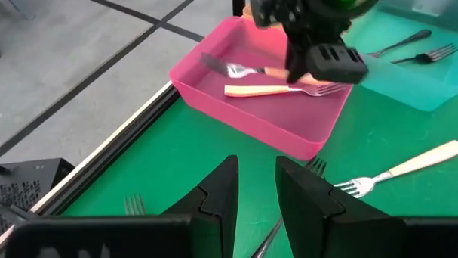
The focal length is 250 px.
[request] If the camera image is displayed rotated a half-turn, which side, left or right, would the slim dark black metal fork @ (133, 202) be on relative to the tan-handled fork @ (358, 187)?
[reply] right
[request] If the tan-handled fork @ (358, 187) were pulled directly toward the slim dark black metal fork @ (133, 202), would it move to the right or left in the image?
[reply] left
